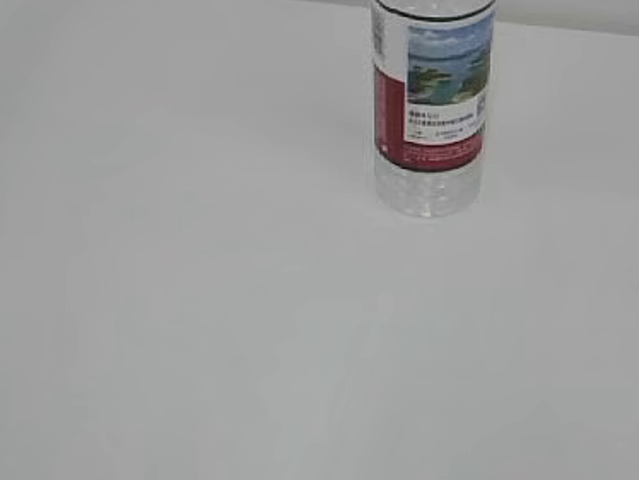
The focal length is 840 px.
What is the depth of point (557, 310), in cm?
44.8
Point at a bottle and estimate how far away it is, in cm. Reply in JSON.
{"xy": [429, 28], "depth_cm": 39.8}
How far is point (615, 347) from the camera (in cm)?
43.4
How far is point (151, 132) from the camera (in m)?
0.531
